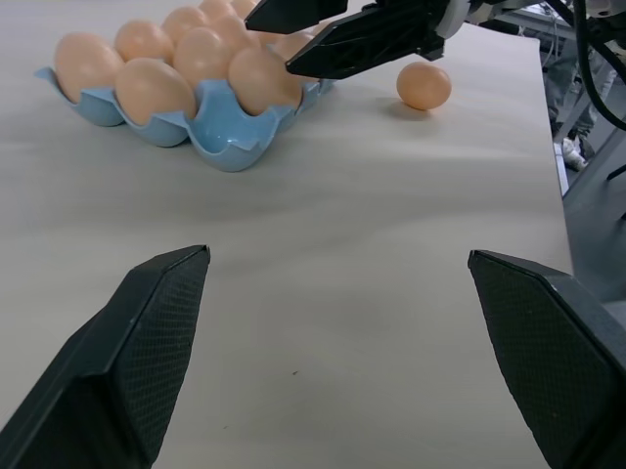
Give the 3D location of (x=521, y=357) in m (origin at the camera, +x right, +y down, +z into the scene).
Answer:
(0.043, 0.025, 0.079)

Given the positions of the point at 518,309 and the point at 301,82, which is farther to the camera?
the point at 301,82

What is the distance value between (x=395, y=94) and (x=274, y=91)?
14.0 cm

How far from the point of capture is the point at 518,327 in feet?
0.260

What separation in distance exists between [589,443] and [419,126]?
23.8 centimetres

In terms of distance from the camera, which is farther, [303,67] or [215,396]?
[303,67]

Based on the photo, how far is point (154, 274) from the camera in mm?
73

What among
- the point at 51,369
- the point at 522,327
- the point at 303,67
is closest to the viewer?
the point at 51,369

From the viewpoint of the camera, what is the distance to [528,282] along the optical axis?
7.4 cm

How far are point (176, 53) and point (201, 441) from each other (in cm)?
18.5

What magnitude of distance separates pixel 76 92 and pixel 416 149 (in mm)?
189

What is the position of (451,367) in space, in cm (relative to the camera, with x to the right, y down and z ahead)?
(4.4, 4.1, 11.9)

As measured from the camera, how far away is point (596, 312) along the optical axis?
0.211 feet

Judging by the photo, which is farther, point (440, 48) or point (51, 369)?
point (440, 48)

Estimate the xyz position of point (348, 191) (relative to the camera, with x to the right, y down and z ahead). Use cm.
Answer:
(1.9, -2.3, 19.5)

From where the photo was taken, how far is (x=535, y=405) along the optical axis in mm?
74

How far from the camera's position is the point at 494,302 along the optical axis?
0.090 meters

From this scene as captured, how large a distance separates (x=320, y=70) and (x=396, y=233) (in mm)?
90

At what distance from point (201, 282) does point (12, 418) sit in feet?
0.142

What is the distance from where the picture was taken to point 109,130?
7.76 inches

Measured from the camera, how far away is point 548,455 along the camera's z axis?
7.0 centimetres

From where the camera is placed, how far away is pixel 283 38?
0.221m

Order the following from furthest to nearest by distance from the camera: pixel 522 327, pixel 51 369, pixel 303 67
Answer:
pixel 303 67 > pixel 522 327 > pixel 51 369
